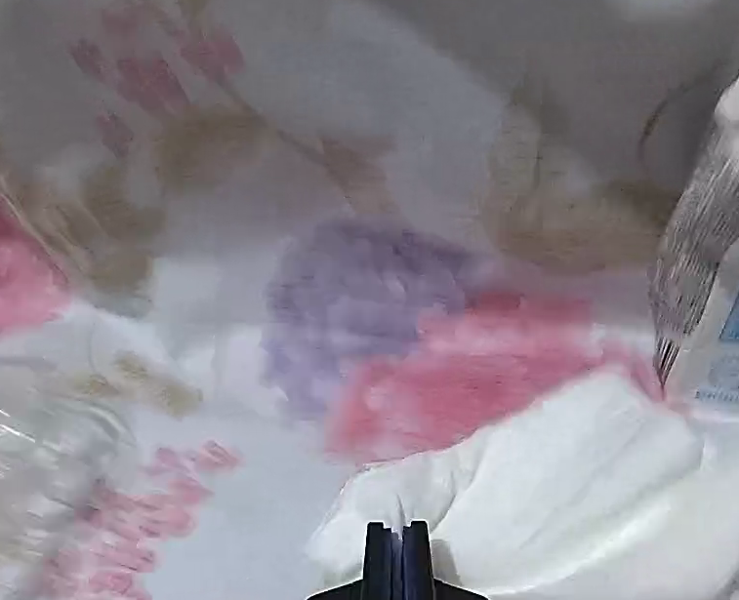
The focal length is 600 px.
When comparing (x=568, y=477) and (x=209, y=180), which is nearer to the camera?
(x=568, y=477)

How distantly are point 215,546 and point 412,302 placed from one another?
0.102 m

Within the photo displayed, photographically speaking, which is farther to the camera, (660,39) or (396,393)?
(396,393)

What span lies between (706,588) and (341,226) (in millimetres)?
149

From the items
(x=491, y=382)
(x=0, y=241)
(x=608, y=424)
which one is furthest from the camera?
(x=0, y=241)

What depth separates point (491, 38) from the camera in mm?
134

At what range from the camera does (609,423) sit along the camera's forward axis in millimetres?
142

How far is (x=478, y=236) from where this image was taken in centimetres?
18.2

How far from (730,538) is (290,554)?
0.111 meters

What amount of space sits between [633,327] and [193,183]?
0.484 feet

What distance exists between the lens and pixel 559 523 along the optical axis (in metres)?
0.127

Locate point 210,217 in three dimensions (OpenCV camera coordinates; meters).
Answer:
(-0.054, -0.029, 0.199)

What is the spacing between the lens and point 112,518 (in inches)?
5.97

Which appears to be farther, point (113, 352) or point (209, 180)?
point (113, 352)

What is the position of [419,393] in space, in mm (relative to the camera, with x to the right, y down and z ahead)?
(14, 27, 173)

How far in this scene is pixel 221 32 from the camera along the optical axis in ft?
0.482

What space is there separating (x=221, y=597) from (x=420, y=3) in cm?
14.9

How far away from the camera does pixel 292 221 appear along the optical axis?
0.195 m

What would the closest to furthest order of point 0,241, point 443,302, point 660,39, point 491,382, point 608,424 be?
1. point 660,39
2. point 608,424
3. point 491,382
4. point 443,302
5. point 0,241

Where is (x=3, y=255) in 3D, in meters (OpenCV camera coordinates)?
(-0.178, -0.028, 0.255)

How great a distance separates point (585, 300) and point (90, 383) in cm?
17.1

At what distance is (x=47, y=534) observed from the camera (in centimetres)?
14.7

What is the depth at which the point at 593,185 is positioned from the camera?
0.158m
